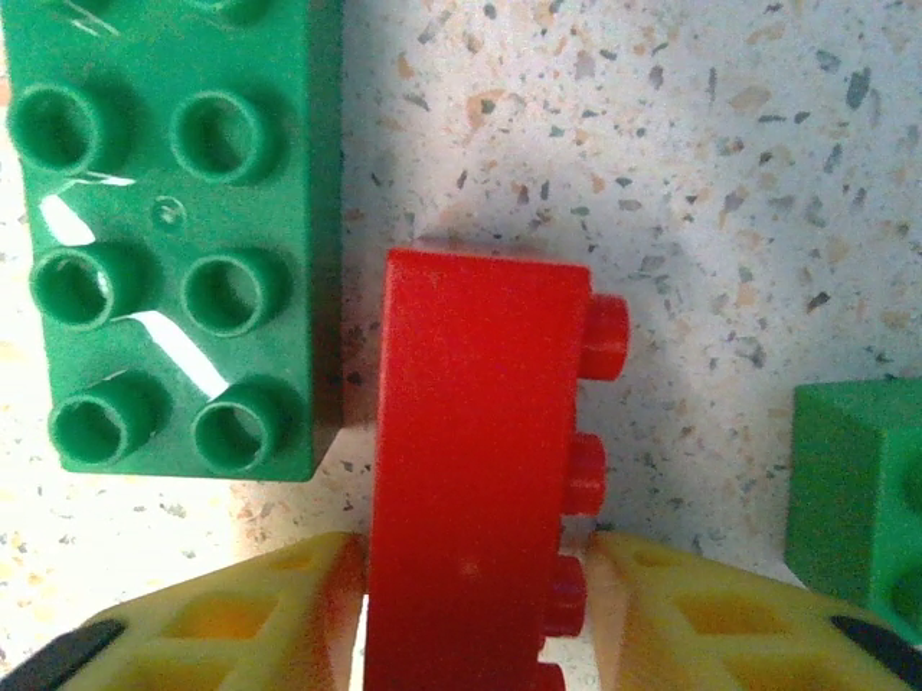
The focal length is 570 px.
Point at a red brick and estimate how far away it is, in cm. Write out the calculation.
Pixel: (476, 461)
Edge pixels: (375, 469), (601, 481)
Span in pixels = sqrt((601 - 375)^2 + (481 - 469)^2) = 226 px
True span: about 2.6 cm
Depth = focal length * true span / span in pixels = 570 * 2.6 / 226 = 6.6 cm
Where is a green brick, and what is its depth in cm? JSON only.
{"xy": [175, 232], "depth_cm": 6.2}
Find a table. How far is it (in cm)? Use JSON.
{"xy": [749, 160], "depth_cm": 7.9}
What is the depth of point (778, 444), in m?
0.089
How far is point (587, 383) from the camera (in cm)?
8.6
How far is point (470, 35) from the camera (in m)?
0.075
